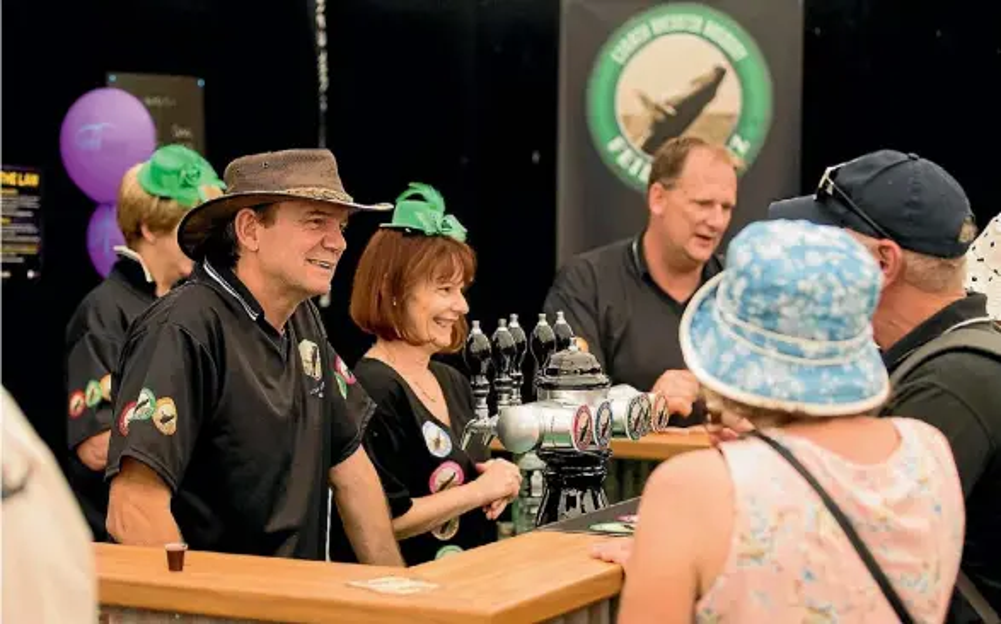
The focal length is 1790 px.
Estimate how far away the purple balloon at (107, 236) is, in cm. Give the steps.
Opposite edges: (96, 207), (111, 268)
Physical span ≈ 25.5 cm
Span in the image = √((111 - 96)² + (268 - 207)²) = 63 px
Distance from the camera = focal length × physical span / span in the image = 1790 × 25.5 / 63 = 724.5 cm
